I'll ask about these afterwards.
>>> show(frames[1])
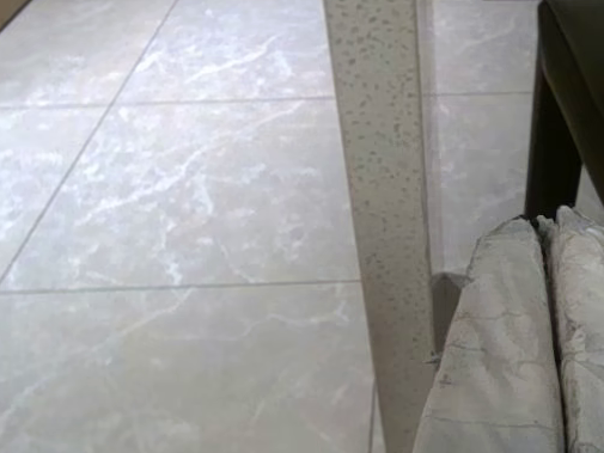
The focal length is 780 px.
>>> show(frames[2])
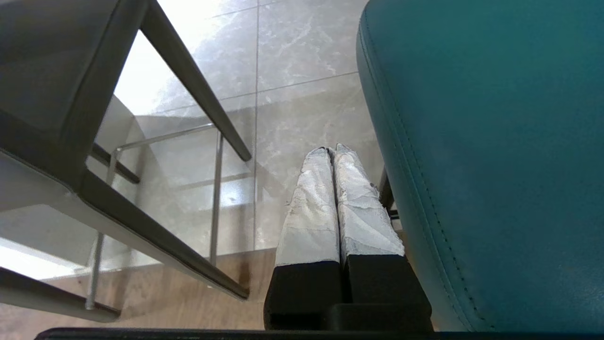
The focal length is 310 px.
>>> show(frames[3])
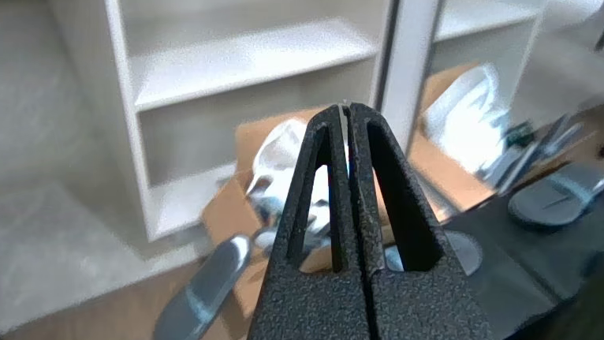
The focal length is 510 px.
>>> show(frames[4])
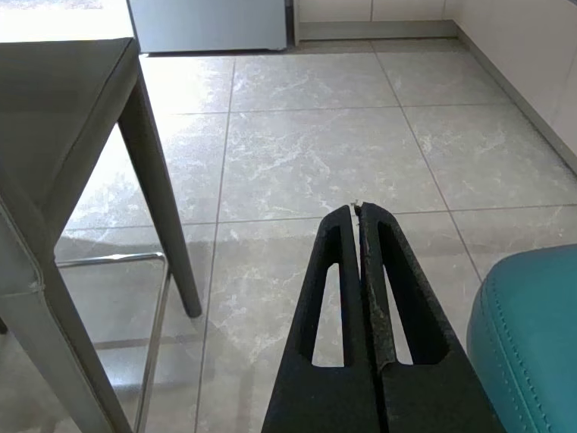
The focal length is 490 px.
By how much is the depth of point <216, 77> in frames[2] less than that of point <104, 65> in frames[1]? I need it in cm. 72 cm
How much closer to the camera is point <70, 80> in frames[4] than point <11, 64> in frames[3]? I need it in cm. 125 cm
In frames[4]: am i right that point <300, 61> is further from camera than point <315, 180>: Yes
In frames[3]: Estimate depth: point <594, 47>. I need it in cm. 218 cm
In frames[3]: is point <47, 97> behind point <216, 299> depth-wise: Yes
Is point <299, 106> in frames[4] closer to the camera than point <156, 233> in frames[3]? No
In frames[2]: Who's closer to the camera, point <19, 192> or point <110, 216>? Point <19, 192>
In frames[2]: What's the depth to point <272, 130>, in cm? 101 cm
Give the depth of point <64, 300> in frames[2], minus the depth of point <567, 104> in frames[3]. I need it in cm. -126 cm
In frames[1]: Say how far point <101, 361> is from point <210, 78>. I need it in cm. 86 cm
